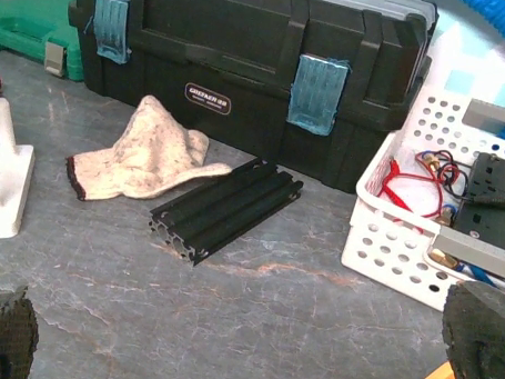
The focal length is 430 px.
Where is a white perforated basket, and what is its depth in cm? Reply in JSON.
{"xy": [390, 240], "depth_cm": 32.6}
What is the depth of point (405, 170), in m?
0.50
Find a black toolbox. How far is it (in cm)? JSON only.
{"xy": [296, 68], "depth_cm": 40.3}
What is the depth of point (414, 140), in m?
0.55
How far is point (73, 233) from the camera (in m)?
0.36
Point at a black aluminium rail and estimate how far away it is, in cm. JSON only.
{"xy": [198, 223], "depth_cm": 35.9}
